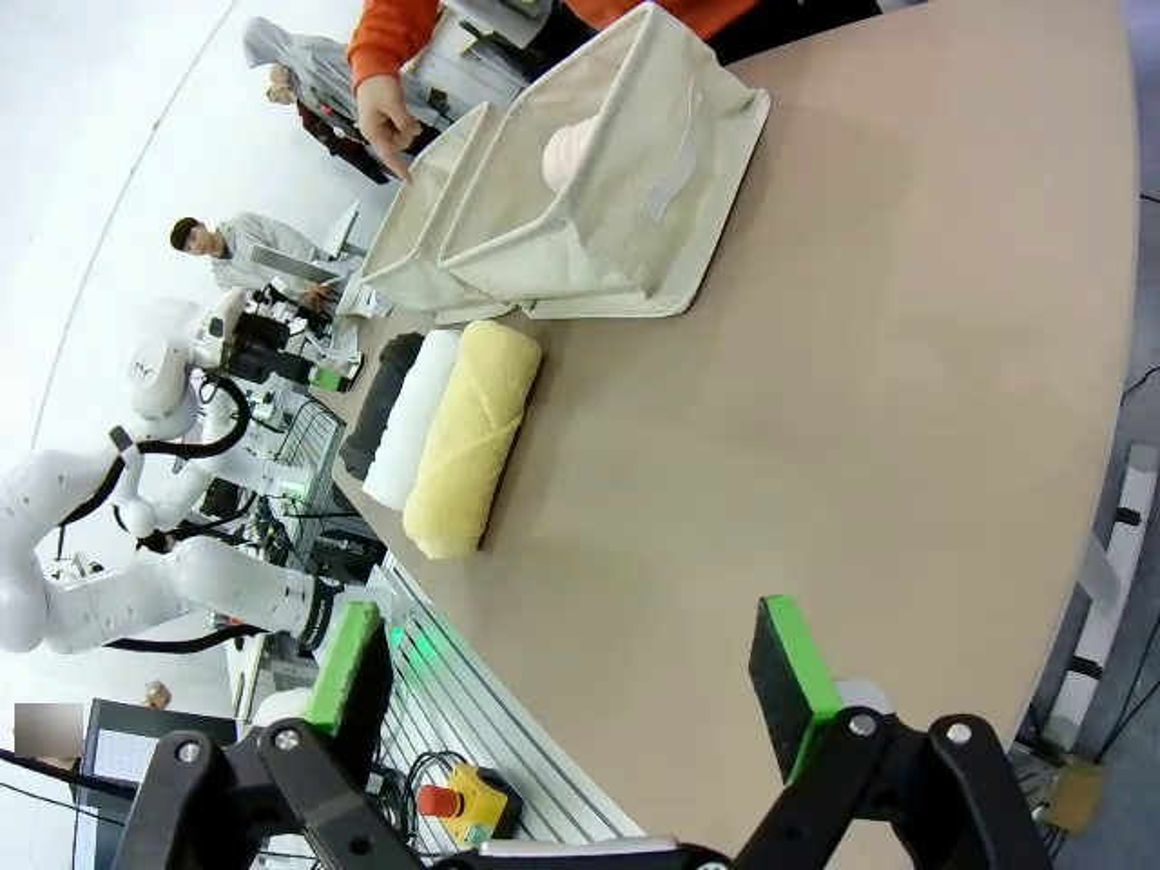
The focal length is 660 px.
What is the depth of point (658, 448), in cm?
45.4
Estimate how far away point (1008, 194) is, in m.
0.285
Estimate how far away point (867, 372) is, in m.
0.334
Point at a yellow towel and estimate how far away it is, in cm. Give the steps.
Pixel: (481, 408)
Edge pixels: (430, 557), (508, 329)
Span in the image = sqrt((508 - 430)**2 + (557 - 329)**2) = 241 px
Actual span ~ 22.1 cm
Distance from the camera = focal length * actual span / span in the image = 660 * 22.1 / 241 = 60.5 cm
